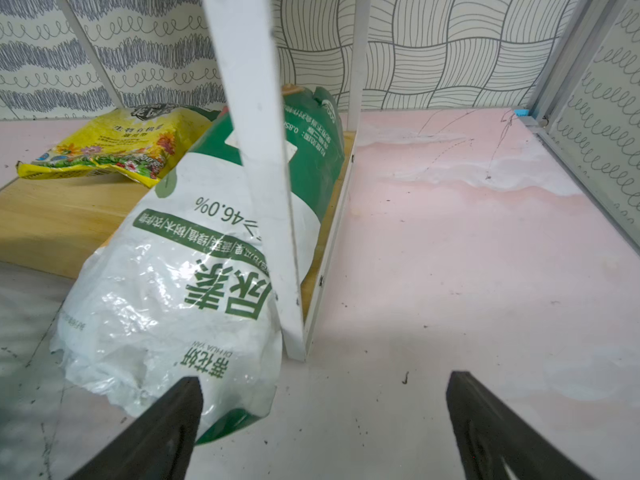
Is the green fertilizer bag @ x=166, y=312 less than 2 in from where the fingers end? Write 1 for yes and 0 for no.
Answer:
0
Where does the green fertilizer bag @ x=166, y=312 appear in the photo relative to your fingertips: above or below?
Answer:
above
